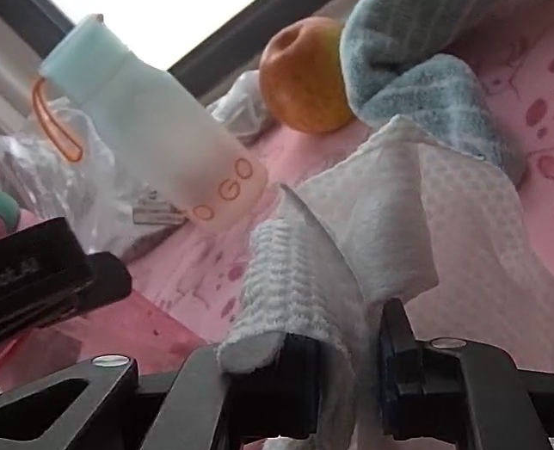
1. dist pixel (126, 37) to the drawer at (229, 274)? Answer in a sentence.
I can't spot any drawer.
